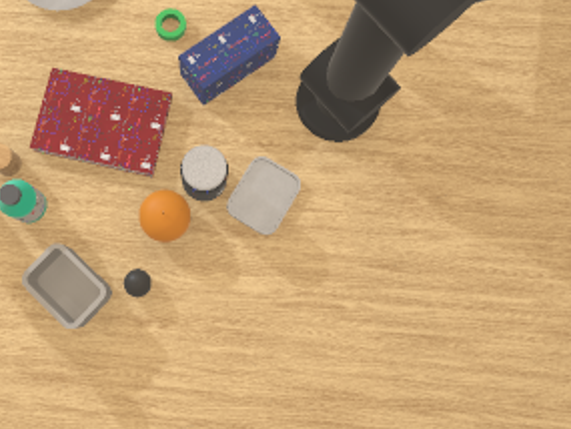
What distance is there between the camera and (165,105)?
1113mm

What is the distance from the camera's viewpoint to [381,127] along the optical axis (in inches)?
46.30

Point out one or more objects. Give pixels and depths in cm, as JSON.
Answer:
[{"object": "bin", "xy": [67, 285], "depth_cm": 108.6}, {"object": "tray", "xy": [263, 195], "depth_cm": 113.8}, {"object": "book", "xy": [101, 121], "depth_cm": 109.8}]

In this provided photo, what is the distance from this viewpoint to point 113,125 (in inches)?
43.29

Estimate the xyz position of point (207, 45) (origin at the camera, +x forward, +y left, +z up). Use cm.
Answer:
(106.4, 11.9, 26.0)

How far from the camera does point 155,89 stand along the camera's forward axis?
1115mm

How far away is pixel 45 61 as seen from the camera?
1126 millimetres

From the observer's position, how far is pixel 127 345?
1089 mm

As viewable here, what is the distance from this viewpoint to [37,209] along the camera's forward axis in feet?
3.428

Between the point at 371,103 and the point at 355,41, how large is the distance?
0.209 m

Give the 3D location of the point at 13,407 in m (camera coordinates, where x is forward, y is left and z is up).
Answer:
(1.059, 0.410, -0.291)

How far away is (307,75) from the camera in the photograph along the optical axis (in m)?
1.038
